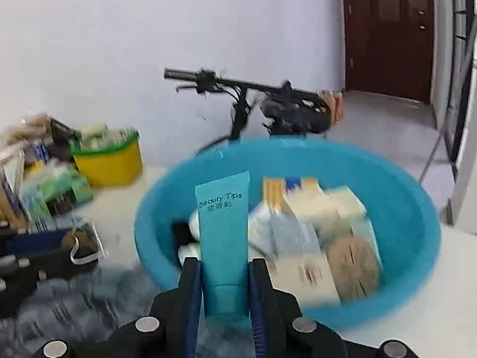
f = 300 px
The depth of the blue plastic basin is 32 cm.
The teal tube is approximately 2 cm in width.
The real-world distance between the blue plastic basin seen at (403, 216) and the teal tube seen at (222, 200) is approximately 29 cm.
